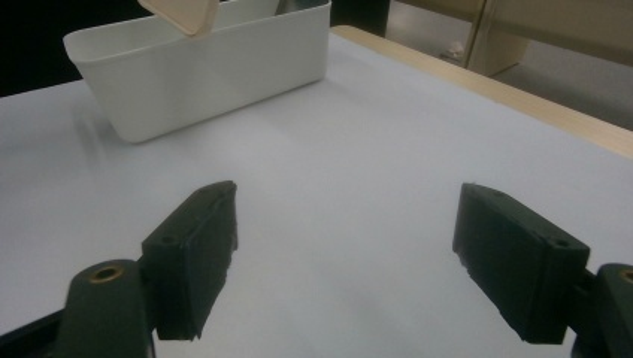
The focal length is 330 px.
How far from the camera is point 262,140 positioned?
33.6cm

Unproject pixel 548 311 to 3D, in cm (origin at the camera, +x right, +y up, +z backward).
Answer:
(4.8, -2.7, -6.6)

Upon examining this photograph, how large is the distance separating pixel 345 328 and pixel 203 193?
0.470ft

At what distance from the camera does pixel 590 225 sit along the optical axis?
0.245 m

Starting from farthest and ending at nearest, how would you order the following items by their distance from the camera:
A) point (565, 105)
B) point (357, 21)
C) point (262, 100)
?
point (565, 105) > point (357, 21) > point (262, 100)

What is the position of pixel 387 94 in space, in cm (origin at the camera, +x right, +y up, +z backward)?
(9.0, 10.6, -40.2)

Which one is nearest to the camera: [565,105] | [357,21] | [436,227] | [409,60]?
[436,227]

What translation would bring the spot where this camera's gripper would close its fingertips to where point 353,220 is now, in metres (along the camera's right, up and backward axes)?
(0.021, -0.023, -0.144)

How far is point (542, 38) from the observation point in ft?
4.700

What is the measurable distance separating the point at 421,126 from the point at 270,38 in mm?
189

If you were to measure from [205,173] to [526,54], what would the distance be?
2454mm

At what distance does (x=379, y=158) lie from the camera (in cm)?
30.9

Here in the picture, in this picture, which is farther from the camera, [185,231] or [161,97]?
[161,97]

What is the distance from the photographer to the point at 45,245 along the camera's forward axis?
245 mm

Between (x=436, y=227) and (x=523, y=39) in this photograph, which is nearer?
(x=436, y=227)

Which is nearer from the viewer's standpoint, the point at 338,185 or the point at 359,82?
the point at 338,185

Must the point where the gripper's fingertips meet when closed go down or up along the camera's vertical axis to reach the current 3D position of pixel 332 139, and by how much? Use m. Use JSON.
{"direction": "up", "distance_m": 0.050}

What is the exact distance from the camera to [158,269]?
67 mm

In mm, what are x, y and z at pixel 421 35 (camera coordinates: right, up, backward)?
(807, 1100, -2439)

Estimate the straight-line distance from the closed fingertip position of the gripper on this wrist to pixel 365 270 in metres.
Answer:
0.126

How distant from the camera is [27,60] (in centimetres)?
57.0

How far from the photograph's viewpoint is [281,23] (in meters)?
0.348

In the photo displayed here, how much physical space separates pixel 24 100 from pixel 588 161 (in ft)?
2.095

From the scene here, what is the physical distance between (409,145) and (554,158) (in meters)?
0.134

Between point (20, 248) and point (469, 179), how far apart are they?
1.202 ft

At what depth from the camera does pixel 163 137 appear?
0.344 metres

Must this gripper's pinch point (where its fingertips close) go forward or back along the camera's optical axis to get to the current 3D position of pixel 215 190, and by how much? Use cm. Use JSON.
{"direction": "back", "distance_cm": 2.0}
